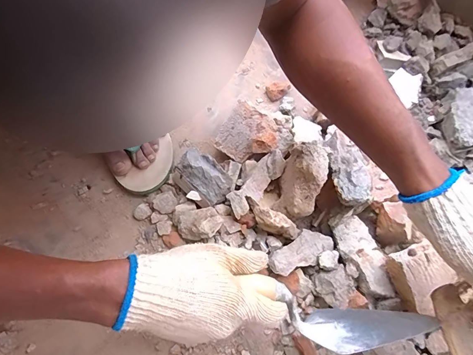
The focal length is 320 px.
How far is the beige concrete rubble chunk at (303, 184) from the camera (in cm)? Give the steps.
Opposite edges: (319, 142), (287, 215)
Actual size: about 11.8 cm
Apparent size = sqrt((319 - 287)^2 + (215 - 142)^2) = 80 px
Depth = focal length * actual size / apparent size = 320 * 11.8 / 80 = 47.2 cm
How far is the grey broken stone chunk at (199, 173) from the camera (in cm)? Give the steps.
Opposite edges: (178, 159), (230, 191)
Actual size: about 9.5 cm
Apparent size = sqrt((230 - 178)^2 + (191 - 159)^2) = 61 px
Depth = focal length * actual size / apparent size = 320 * 9.5 / 61 = 49.8 cm
